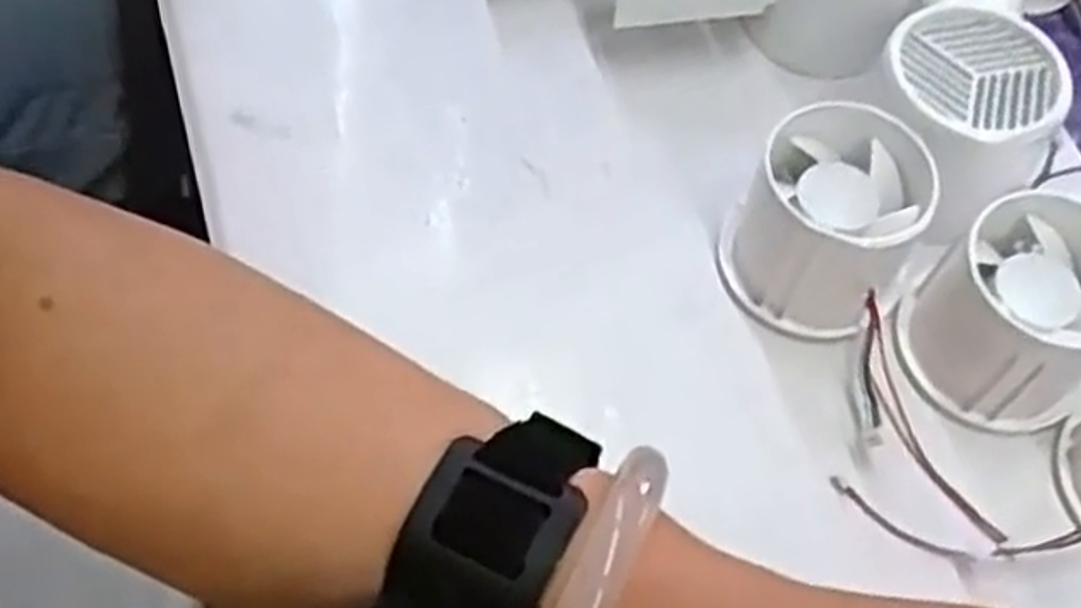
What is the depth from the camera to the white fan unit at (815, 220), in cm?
35.8
